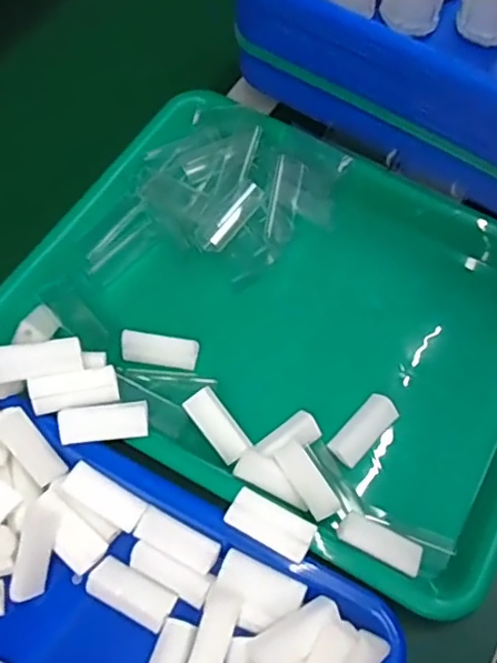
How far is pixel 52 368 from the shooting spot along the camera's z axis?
0.364 m

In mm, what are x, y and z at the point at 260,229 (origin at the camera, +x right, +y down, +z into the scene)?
(9, -70, 436)

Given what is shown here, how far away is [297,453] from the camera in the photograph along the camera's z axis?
359mm

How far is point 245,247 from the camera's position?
17.08 inches

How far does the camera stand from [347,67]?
0.408m

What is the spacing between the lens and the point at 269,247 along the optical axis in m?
0.436

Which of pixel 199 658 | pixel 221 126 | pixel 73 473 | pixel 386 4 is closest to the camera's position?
pixel 199 658

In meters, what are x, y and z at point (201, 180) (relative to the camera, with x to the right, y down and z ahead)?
(-0.031, -0.105, 0.449)

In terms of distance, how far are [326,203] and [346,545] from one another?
23.0 centimetres

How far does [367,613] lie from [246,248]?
23.9 centimetres

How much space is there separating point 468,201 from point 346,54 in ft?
0.421

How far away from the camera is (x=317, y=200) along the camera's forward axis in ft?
1.452

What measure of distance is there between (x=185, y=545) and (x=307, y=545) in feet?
0.224

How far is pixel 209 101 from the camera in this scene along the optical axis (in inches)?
18.54

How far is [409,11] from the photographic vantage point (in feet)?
1.313

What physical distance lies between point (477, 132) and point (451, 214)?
0.063 metres

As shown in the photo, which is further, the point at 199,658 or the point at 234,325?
the point at 234,325

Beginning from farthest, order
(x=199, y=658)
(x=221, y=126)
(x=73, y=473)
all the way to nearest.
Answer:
(x=221, y=126)
(x=73, y=473)
(x=199, y=658)

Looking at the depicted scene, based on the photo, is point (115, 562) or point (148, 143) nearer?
point (115, 562)

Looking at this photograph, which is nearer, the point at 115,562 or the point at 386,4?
the point at 115,562

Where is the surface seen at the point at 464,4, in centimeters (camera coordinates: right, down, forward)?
(14.0, -21.2, 40.2)

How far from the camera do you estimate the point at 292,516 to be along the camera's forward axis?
1.087 ft

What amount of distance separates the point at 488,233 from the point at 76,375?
283mm
